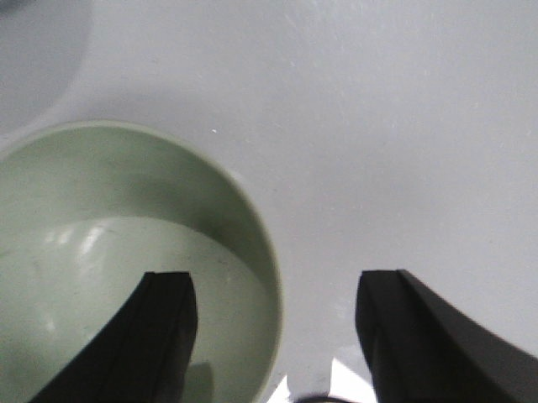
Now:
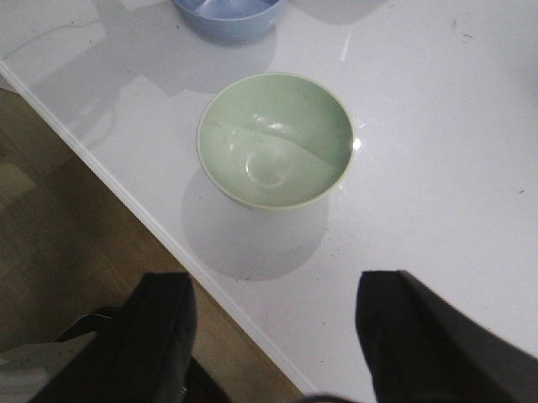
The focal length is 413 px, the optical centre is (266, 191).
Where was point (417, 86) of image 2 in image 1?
[412, 18]
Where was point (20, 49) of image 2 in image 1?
out of view
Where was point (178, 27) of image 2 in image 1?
out of view
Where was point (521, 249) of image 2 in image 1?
out of view
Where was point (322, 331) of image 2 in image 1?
out of view
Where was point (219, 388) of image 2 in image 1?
hidden
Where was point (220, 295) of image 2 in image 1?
out of view
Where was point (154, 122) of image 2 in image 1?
out of view
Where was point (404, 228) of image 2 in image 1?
hidden
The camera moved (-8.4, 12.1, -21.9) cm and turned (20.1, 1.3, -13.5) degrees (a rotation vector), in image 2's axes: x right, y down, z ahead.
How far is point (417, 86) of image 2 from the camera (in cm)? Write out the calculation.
In image 1: (412, 18)
Lens distortion: small
With the camera's turn undone = (412, 18) rotated by (-20.1, -1.3, 13.5) degrees = (410, 206)
Parallax in y = 206 - 86 = 120 px
Pixels from centre = 206 - 191 = 15 px
Depth = (focal length * move down - pixels from centre * move ahead) / parallax = (413 * 12.1 - 15 * (-21.9)) / 120 = (4997.3 - (-328.5)) / 120 = 5325.8 / 120 = 44.4 cm
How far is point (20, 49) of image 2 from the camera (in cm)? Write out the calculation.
In image 1: out of view, so can't triangulate
Depth ~ 46.0 cm
